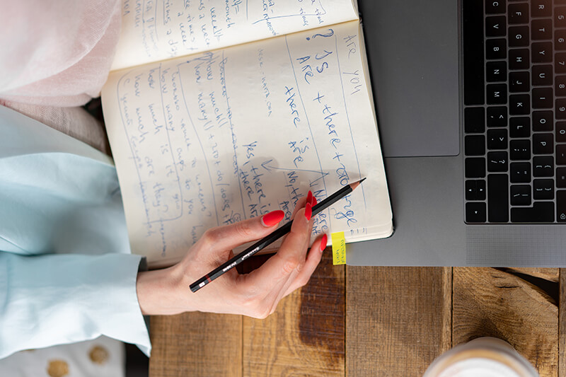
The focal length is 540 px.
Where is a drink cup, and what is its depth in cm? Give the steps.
Location: (481, 361)
Edge pixels: (429, 366), (526, 361)
Size in pixels = √((526 − 429)² + (366 − 361)²) = 97 px
Real size ≈ 7.9 cm
Distance = focal length × real size ÷ size in pixels = 540 × 7.9 ÷ 97 = 44.0 cm
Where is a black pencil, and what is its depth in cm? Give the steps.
Location: (269, 239)
Edge pixels: (191, 288), (365, 178)
Size in pixels = √((365 − 191)² + (288 − 178)²) = 206 px
Real size ≈ 16.8 cm
Distance = focal length × real size ÷ size in pixels = 540 × 16.8 ÷ 206 = 44.0 cm
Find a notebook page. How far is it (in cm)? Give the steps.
Location: (247, 140)
Edge pixels: (115, 159), (374, 119)
Size in pixels = √((374 − 115)² + (159 − 119)²) = 262 px
Real size ≈ 23.3 cm
Distance = focal length × real size ÷ size in pixels = 540 × 23.3 ÷ 262 = 48.0 cm
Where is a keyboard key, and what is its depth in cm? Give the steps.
Location: (498, 198)
Edge pixels: (497, 174), (498, 222)
Size in pixels = √((498 − 497)² + (222 − 174)²) = 48 px
Real size ≈ 4.0 cm
Distance = focal length × real size ÷ size in pixels = 540 × 4.0 ÷ 48 = 45.0 cm
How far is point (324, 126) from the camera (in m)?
0.455
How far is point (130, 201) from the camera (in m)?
0.523
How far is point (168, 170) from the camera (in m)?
0.508
